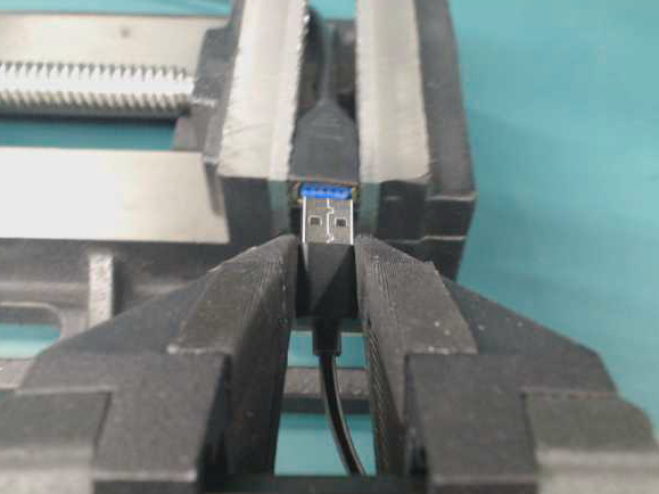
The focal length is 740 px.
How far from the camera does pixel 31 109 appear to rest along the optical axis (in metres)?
0.238

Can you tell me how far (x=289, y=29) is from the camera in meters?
0.224

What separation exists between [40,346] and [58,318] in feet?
0.035

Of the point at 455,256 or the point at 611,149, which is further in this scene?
the point at 611,149

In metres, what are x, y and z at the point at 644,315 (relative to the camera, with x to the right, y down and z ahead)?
(0.098, 0.021, 0.229)

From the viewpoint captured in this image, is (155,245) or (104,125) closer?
(155,245)

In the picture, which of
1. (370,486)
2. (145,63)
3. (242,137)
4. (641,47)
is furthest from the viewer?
(641,47)

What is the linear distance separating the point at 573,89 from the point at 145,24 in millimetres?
172

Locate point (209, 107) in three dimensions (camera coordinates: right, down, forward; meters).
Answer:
(-0.034, -0.040, 0.212)

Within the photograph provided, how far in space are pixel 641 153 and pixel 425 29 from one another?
102mm

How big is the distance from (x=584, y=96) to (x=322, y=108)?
0.145m

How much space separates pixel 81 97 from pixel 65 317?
68 millimetres

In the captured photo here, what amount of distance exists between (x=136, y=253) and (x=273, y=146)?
0.052 m

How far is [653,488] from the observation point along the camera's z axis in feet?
0.222

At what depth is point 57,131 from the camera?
26.9 cm

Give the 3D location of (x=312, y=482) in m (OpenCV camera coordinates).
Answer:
(-0.002, 0.024, 0.076)

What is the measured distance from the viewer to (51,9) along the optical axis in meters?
0.327

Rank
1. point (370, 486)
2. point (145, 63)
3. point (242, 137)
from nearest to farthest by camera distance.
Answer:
point (370, 486) → point (242, 137) → point (145, 63)

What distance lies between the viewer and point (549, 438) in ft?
0.236

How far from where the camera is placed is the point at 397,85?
0.685 feet

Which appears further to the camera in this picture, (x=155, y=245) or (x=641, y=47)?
(x=641, y=47)

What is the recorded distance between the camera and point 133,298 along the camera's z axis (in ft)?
0.710

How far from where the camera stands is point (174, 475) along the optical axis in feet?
0.220
